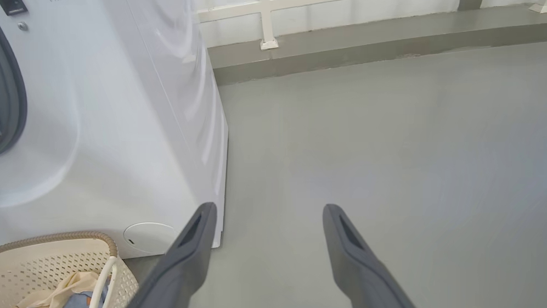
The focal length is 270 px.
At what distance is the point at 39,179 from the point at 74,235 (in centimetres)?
11.0

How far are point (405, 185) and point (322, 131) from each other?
24.5cm

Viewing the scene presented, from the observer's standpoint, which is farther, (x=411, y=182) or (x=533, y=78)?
(x=533, y=78)

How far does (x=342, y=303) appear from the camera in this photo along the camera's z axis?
0.400 m

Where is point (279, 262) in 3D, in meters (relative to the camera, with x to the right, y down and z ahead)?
(0.011, 0.190, 0.463)

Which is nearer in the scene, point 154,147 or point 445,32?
point 154,147

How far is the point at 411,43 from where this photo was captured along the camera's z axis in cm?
93.5

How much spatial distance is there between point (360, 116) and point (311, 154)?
192 mm

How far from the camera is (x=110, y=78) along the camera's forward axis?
26.6cm

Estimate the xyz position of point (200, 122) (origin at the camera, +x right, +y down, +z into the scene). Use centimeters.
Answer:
(-12.7, -5.5, 46.8)

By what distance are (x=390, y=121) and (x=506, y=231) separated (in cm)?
34.5

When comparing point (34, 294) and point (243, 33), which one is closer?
point (34, 294)

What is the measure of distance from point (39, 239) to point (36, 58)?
0.319 metres

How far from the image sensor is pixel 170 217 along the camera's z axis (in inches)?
16.48

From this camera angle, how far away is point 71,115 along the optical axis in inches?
11.74

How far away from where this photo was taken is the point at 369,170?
59.0cm

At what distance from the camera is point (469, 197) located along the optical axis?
504 mm

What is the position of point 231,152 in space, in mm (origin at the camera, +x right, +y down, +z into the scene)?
(-108, -3, 702)

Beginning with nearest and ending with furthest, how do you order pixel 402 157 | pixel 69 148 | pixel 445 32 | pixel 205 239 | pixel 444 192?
pixel 205 239 < pixel 69 148 < pixel 444 192 < pixel 402 157 < pixel 445 32

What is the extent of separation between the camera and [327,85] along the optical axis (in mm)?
879

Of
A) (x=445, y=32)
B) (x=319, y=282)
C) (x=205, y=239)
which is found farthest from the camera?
(x=445, y=32)

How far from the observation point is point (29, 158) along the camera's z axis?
0.343 meters

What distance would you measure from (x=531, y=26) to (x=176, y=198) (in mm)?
1249
